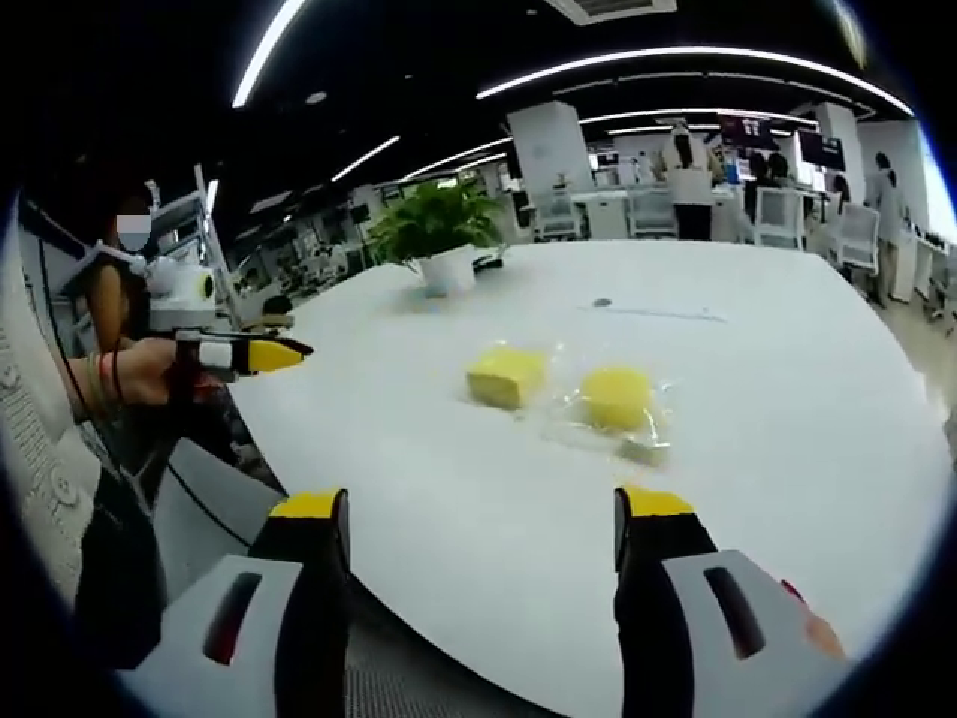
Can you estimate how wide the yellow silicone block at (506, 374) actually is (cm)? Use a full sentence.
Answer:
The width across the yellow silicone block at (506, 374) works out to 9.7 cm.
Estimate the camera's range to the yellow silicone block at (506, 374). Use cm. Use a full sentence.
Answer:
The yellow silicone block at (506, 374) has a depth from the camera of 39.4 cm.
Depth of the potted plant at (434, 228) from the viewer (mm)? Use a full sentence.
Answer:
The potted plant at (434, 228) sits 735 mm from the camera.
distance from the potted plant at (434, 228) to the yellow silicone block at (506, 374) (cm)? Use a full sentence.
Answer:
The actual distance between the potted plant at (434, 228) and the yellow silicone block at (506, 374) is close to 50.3 cm.
